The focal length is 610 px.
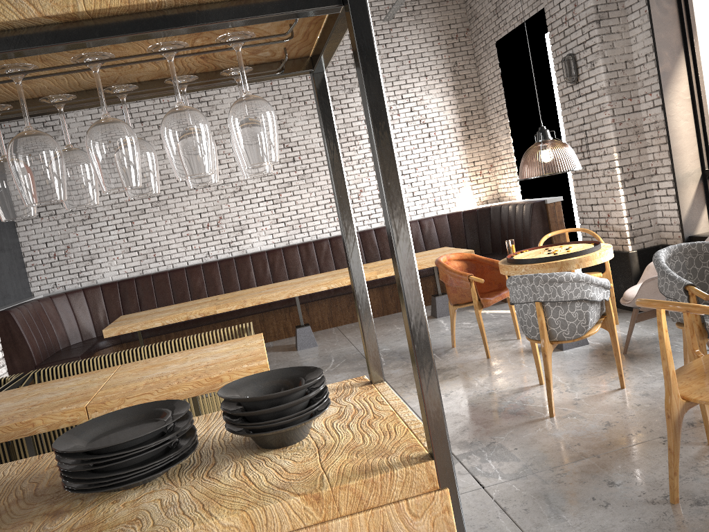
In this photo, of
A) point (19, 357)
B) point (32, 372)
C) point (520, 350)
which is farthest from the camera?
point (19, 357)

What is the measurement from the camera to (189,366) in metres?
3.81

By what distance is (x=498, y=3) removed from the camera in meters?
8.17

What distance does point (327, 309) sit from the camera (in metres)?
8.03

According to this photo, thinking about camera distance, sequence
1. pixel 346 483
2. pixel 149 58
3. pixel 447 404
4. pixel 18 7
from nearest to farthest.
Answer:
1. pixel 18 7
2. pixel 346 483
3. pixel 149 58
4. pixel 447 404

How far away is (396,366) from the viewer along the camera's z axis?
5.66 meters

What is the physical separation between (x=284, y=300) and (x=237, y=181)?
197 cm

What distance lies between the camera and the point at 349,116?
8960 mm

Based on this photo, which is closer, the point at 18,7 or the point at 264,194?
the point at 18,7

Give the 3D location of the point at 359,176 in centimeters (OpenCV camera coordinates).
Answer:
(8, -113, 902)

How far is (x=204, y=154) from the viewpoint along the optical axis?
124 cm

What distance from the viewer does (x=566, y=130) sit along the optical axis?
655cm

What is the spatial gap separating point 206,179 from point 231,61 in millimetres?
311

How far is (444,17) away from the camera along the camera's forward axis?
913 cm

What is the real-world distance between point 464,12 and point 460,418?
275 inches

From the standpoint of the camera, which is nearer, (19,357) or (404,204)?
(404,204)

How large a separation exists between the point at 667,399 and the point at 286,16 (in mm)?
2389

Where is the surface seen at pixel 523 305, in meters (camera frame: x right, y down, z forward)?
(1.10, 0.34, 3.99)

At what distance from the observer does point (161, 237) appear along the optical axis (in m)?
8.55

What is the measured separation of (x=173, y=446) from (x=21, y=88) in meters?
0.85

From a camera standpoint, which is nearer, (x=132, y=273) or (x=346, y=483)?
(x=346, y=483)

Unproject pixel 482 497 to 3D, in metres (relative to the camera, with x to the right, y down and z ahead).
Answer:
(0.64, 1.22, 3.06)

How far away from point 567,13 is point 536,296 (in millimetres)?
3625
